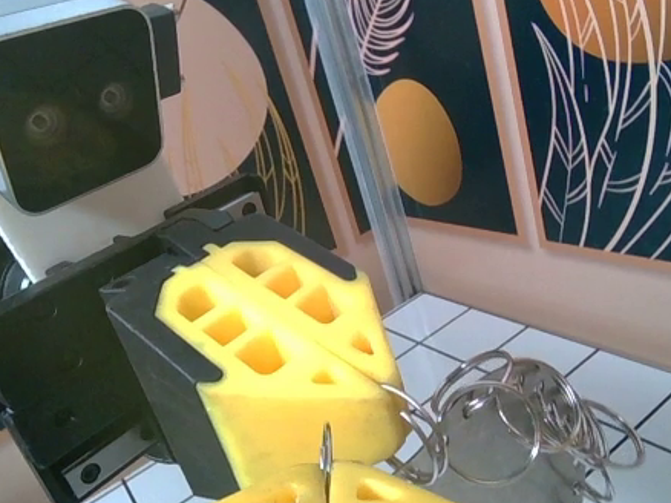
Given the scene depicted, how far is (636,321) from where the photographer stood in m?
0.659

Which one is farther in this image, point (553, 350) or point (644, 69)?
point (553, 350)

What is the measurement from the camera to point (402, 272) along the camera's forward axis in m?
0.963

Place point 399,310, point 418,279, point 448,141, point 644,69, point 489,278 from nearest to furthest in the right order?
point 644,69 → point 448,141 → point 489,278 → point 399,310 → point 418,279

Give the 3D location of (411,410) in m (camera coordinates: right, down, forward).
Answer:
(0.016, 0.034, 0.129)

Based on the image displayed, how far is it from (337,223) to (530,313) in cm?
30.4

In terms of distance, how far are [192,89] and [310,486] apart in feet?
2.432

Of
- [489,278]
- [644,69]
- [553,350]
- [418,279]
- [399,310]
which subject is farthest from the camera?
[418,279]

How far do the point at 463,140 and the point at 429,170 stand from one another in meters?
0.087

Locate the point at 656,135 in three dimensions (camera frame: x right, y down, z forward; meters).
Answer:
(0.289, -0.104, 0.556)

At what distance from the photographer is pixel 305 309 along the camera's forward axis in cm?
13.9

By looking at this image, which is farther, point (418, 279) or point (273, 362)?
point (418, 279)

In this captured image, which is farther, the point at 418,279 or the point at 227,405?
the point at 418,279

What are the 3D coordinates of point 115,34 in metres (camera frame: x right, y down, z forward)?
(-0.048, -0.048, 0.133)

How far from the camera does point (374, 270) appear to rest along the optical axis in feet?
3.151

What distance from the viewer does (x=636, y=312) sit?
0.655m

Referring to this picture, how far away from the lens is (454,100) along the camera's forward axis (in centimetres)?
74.2

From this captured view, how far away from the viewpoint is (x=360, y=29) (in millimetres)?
823

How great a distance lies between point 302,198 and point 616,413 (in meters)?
0.486

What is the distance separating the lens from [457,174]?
0.795 meters

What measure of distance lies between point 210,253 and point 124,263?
0.080 feet

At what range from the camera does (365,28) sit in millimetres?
813

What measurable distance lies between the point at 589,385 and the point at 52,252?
0.607 metres
